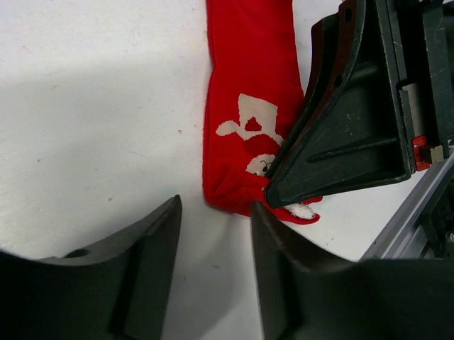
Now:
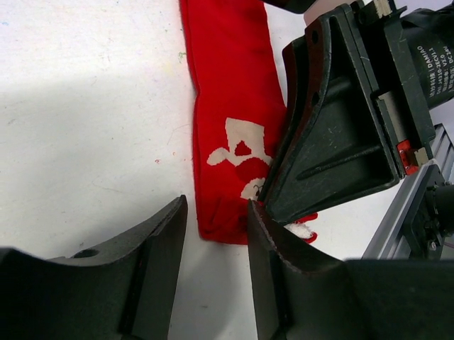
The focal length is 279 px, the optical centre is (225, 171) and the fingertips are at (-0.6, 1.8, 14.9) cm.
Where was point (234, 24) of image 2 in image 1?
[258, 4]
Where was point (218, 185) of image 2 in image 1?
[225, 156]
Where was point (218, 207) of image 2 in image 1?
[224, 177]
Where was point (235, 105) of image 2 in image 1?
[250, 83]
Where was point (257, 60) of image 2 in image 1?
[277, 40]
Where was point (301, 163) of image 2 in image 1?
[313, 146]
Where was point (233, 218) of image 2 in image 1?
[238, 190]
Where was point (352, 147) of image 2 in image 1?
[368, 136]
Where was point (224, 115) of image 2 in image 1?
[238, 90]
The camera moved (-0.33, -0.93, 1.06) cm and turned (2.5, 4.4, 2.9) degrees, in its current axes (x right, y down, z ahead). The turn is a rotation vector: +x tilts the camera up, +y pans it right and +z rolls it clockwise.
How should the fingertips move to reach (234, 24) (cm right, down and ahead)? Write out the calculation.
Same point in image 1: (258, 4)
Lens distortion: small
Corrected for the turn = (258, 4) rotated by (-2.5, -4.4, -2.9) degrees = (228, 20)
Parallax in x = 228 - 234 = -6 px, too small to triangulate
Depth ≈ 21.3 cm
Right of the camera ≈ 0.7 cm
Down from the camera ≈ -11.4 cm
From the fingertips = (right, down, depth) - fingertips = (0.7, -11.4, 21.3) - (-0.6, 1.8, 14.9) = (1.3, -13.2, 6.4) cm
Between the fingers? no
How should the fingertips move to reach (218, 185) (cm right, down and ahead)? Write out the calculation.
Same point in image 1: (225, 156)
Lens distortion: small
Corrected for the turn = (225, 156) rotated by (-2.5, -4.4, -2.9) degrees = (203, 169)
Parallax in y = 169 - 185 = -16 px
Pixels from centre = 169 - 171 = -2 px
Depth = (focal length * move down - pixels from centre * move ahead) / parallax = (279 * (-0.93) - (-2) * 1.06) / (-16) = (-259.47 - (-2.12)) / (-16) = -257.35 / (-16) = 16.1 cm
Right of the camera = (x - centre x) * depth / focal length = (218 - 225) * 16.1 / 279 = -0.4 cm
Down from the camera = (y - centre y) * depth / focal length = (185 - 171) * 16.1 / 279 = 0.8 cm
From the fingertips = (right, down, depth) - fingertips = (-0.4, 0.8, 16.1) - (-0.6, 1.8, 14.9) = (0.2, -1.0, 1.2) cm
Between the fingers? maybe
